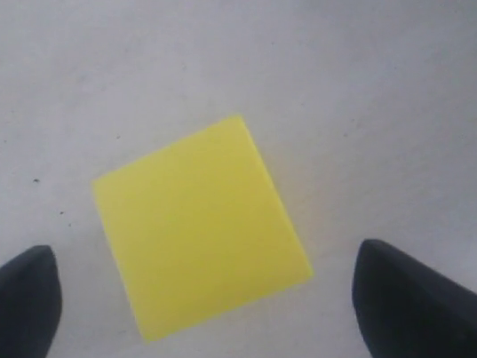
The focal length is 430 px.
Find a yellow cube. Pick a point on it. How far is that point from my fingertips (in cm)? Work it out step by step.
Where the fingertips would meet: at (200, 293), depth ≈ 12.1 cm
Yellow cube: at (203, 242), depth ≈ 14.0 cm
Forward = object depth - fingertip depth = 14.0 - 12.1 = 1.9 cm
Right of the fingertips ≈ 0.1 cm
Down from the fingertips ≈ -1.2 cm
Distance = sqrt(forward^2 + right^2 + down^2) = sqrt(1.9^2 + 0.1^2 + (-1.2)^2) = 2.2 cm
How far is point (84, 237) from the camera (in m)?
0.218
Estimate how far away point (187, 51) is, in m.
0.223
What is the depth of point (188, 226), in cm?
14.1
